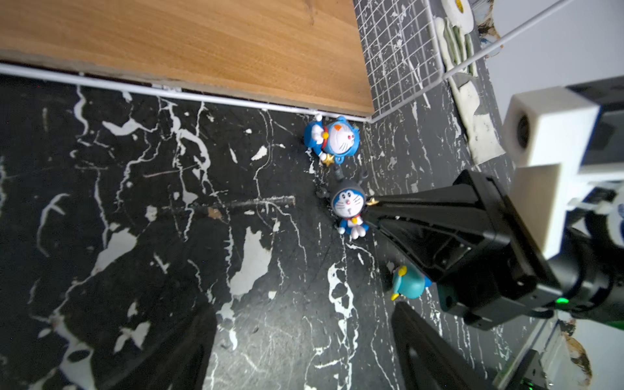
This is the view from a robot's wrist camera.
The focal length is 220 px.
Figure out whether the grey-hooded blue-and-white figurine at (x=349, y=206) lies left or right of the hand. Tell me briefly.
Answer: With the gripper as reference, the grey-hooded blue-and-white figurine at (x=349, y=206) sits to the right.
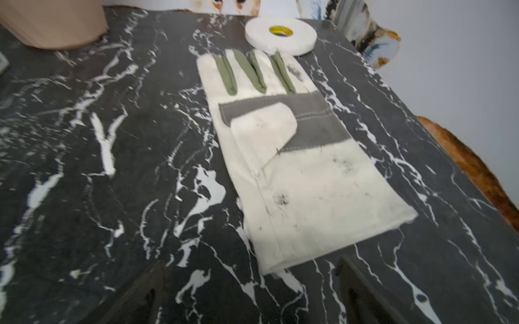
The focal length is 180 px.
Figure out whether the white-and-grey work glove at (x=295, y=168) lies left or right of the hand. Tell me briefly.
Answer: With the gripper as reference, the white-and-grey work glove at (x=295, y=168) sits to the right.
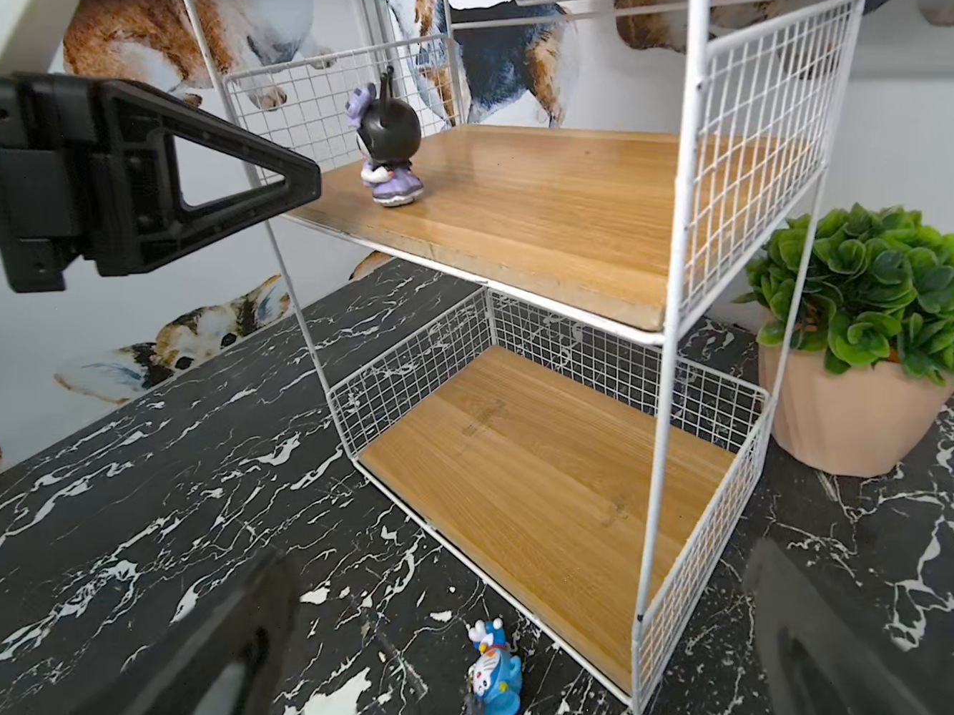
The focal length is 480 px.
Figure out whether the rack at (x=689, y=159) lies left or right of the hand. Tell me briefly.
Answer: With the gripper as reference, the rack at (x=689, y=159) sits to the right.
